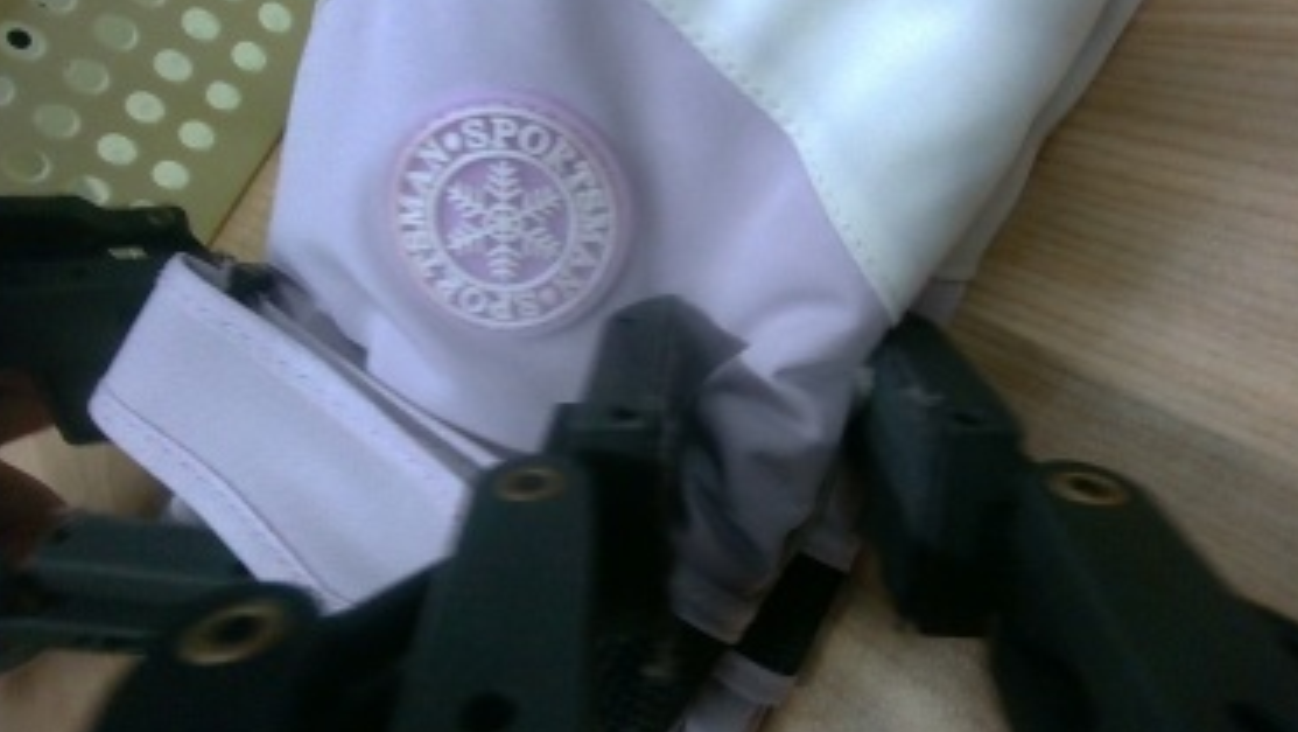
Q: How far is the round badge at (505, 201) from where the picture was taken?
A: 97 millimeters.
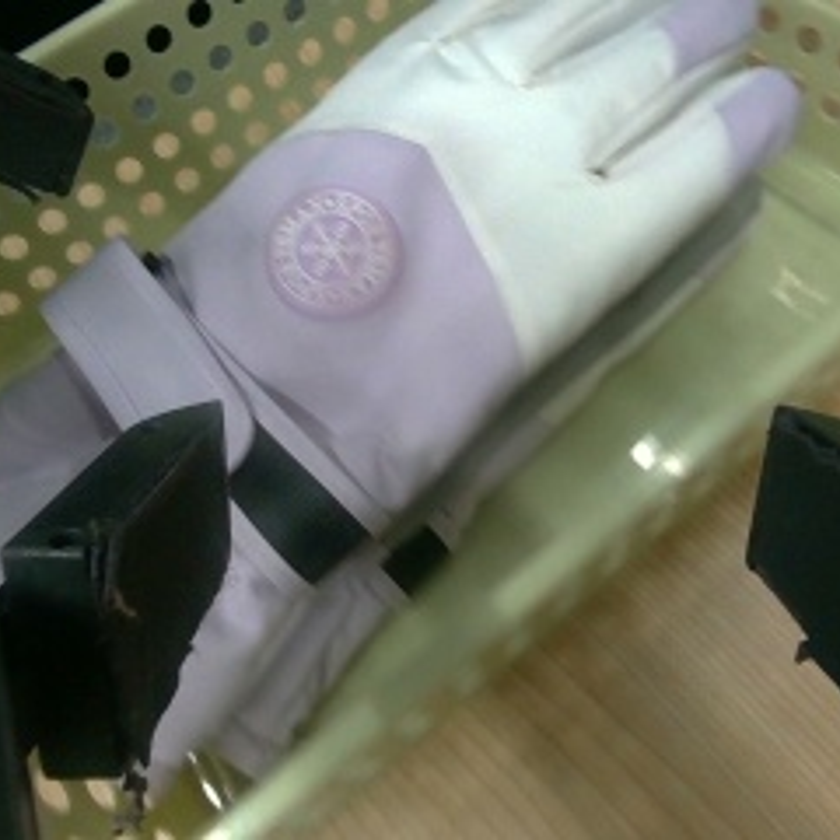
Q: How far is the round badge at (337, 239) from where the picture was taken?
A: 172 millimeters.
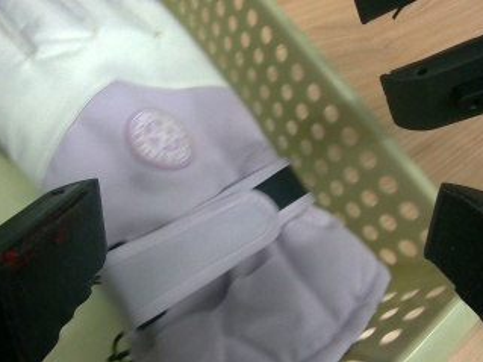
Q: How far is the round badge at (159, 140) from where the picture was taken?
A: 137 millimeters.
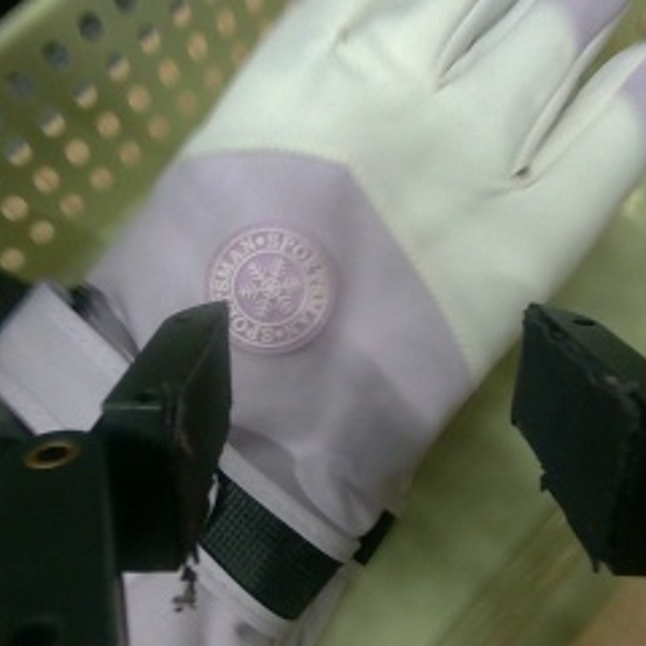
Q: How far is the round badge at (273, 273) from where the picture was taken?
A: 115 millimeters.
